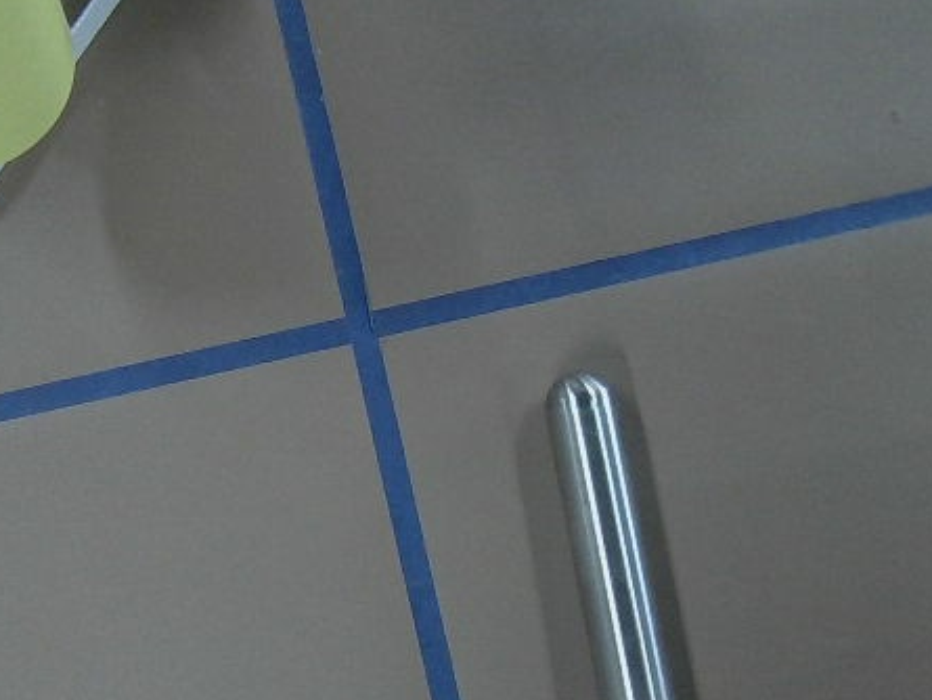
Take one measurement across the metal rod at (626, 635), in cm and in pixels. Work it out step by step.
Physical size: about 2.2 cm
Endpoints: (591, 642), (655, 630)
Size in pixels = sqrt((655 - 591)^2 + (642 - 630)^2) = 65 px
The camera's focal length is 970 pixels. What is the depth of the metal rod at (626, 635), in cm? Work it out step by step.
Depth = focal length * physical size / size in pixels = 970 * 2.2 / 65 = 32.8 cm
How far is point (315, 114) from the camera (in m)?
0.351
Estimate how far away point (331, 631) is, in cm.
34.6
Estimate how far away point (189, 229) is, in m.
0.350
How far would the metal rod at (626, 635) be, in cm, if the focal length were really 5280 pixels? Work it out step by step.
Depth = focal length * physical size / size in pixels = 5280 * 2.2 / 65 = 178.7 cm
